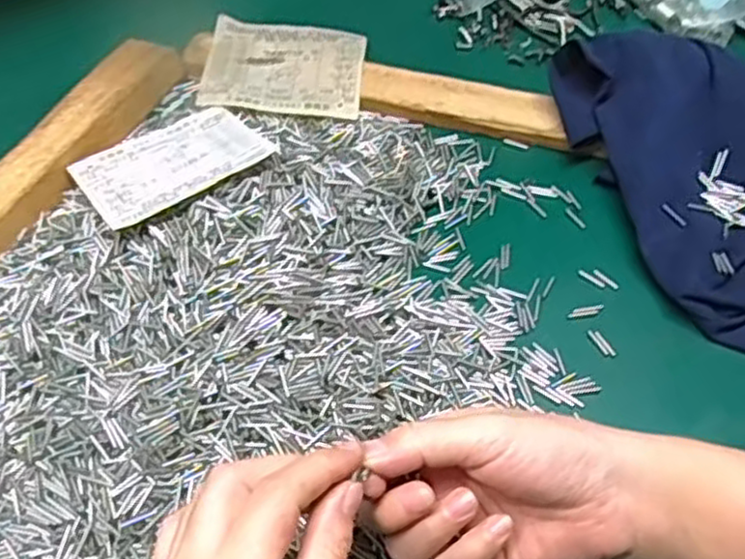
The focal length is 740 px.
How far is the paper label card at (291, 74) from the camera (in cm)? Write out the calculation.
Opposite edges: (206, 59), (362, 78)
True span ≈ 11.1 cm
Span in the image = √((362 - 206)² + (78 - 59)²) = 157 px
Distance from the camera = focal length · true span / span in the image = 740 · 11.1 / 157 = 52.3 cm
